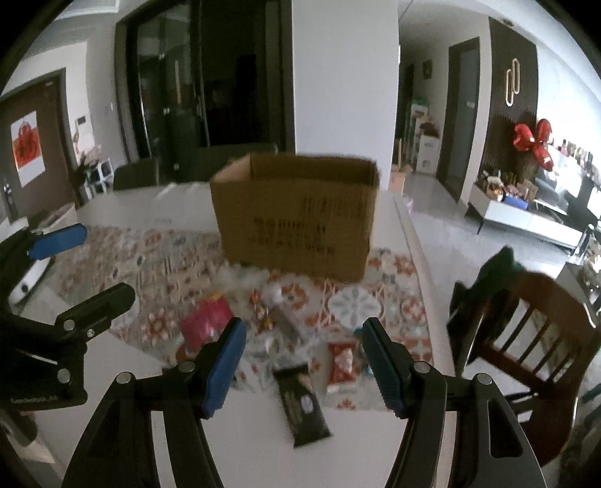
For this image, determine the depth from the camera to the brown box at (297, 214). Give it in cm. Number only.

29.5

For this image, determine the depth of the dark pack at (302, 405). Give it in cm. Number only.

20.3

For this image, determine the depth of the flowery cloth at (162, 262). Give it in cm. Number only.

39.7

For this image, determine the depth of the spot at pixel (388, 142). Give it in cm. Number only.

119.7

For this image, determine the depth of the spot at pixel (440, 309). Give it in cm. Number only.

29.8

